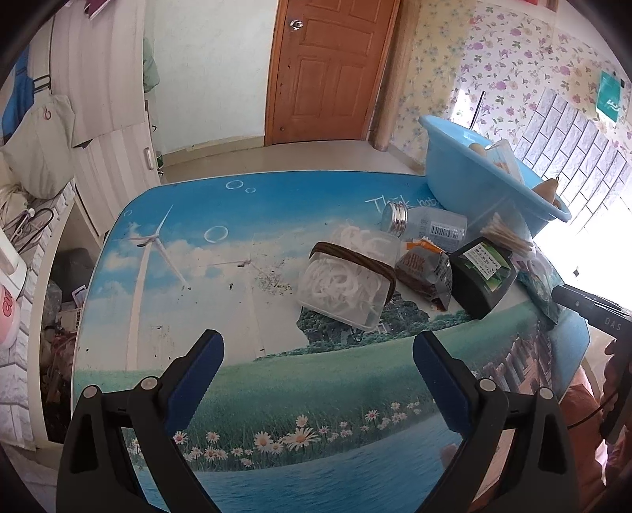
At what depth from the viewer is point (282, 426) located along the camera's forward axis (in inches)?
4.16

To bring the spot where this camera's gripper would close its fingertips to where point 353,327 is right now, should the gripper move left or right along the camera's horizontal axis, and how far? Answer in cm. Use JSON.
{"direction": "right", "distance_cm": 2.3}

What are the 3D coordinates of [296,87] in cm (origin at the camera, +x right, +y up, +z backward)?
(-13.9, 113.8, -125.5)

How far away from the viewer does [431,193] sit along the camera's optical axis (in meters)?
0.298

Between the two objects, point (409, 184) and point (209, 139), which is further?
point (209, 139)

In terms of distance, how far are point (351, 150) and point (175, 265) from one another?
173.5 centimetres

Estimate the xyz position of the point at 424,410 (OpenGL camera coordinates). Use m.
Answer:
(0.065, -0.089, -0.117)

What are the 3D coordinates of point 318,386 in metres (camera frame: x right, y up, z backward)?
(0.000, -0.068, -0.124)

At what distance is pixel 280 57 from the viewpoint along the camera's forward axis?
104.7cm

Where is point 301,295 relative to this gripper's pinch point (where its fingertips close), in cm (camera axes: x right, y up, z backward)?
(-0.9, 1.6, -1.3)

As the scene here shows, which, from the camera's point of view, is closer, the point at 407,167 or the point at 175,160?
the point at 175,160

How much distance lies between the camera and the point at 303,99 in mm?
1349

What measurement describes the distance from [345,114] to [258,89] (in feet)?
2.289

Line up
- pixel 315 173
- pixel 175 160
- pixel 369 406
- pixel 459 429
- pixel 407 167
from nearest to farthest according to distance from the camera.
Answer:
pixel 459 429 < pixel 369 406 < pixel 315 173 < pixel 175 160 < pixel 407 167

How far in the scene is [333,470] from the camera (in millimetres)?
91

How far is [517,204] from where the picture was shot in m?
0.176

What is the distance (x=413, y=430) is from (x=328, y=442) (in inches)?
1.98

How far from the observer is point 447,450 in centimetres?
9.8

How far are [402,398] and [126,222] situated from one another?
0.925 feet

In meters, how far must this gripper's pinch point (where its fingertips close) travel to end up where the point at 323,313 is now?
0.013

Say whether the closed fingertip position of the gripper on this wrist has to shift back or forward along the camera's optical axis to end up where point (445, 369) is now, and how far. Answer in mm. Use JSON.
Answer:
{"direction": "back", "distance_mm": 56}

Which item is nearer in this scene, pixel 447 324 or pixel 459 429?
pixel 459 429

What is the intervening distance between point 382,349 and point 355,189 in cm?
18.8

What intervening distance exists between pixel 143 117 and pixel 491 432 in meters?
0.867

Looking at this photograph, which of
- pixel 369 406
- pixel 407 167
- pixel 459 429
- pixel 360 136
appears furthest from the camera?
pixel 360 136

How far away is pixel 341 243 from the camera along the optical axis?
0.544ft

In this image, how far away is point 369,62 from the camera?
1275 mm
